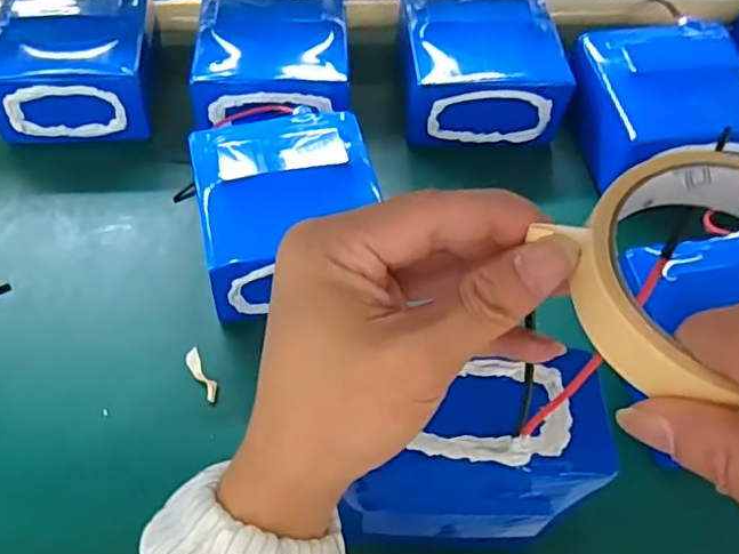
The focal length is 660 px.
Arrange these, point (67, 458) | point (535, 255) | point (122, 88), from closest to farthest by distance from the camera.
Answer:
1. point (535, 255)
2. point (67, 458)
3. point (122, 88)

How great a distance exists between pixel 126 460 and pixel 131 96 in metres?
0.329

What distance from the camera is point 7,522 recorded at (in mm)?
419

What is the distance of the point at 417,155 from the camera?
2.147 feet

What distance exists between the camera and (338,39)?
63.0 cm

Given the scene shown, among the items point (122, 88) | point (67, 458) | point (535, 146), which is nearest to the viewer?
point (67, 458)

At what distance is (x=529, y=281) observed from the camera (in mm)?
209

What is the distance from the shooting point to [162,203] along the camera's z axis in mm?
591

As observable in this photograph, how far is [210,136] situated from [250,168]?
5.3cm

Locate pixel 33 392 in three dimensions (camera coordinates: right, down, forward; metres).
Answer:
(-0.258, 0.089, 0.476)

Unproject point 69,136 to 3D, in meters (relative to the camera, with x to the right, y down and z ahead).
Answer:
(-0.287, -0.132, 0.619)

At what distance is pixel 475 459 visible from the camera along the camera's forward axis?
0.313 m

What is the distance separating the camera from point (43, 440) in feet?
1.486

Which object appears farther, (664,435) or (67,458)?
(67,458)

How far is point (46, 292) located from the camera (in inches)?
20.83

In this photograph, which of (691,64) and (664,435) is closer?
(664,435)

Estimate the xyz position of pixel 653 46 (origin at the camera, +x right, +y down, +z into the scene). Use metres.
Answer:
(0.241, -0.194, 0.610)

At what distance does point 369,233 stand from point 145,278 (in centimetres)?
38.1

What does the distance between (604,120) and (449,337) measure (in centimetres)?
46.7

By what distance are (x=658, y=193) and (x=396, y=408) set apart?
0.116 metres

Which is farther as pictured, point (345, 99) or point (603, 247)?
point (345, 99)

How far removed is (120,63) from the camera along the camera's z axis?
1.917ft

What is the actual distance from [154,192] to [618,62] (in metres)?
0.421
